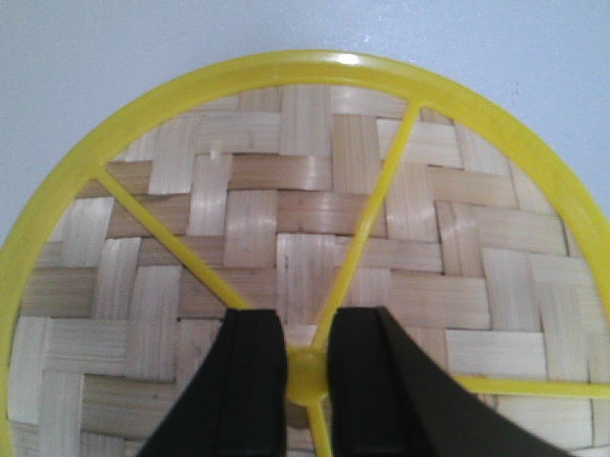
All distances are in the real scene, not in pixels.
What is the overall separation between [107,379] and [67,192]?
0.064 meters

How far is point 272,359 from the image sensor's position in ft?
0.306

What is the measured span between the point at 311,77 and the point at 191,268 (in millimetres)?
86

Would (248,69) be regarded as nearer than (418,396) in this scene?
No

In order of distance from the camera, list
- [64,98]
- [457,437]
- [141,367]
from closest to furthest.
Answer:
[457,437], [141,367], [64,98]

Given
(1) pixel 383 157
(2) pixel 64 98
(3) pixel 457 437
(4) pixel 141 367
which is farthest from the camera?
(2) pixel 64 98

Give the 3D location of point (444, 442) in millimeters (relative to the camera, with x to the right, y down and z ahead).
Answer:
(21, 33, 69)

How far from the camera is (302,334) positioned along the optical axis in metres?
0.142

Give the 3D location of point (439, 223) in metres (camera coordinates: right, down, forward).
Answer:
(0.049, 0.002, 0.166)

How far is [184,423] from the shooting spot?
0.077 meters

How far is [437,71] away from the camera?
30.8 centimetres

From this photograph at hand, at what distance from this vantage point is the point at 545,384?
0.150 m

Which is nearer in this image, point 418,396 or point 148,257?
point 418,396

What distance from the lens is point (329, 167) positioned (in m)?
0.168

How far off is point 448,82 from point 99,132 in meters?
0.131

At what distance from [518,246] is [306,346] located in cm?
8.3

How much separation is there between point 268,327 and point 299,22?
0.868 feet

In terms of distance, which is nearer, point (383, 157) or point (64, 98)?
point (383, 157)

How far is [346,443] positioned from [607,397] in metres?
0.115

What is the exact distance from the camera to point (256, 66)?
0.179m

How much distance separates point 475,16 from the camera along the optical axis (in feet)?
1.028

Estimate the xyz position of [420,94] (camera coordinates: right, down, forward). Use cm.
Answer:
(4.6, -4.7, 18.0)

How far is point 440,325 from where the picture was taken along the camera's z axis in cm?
15.3
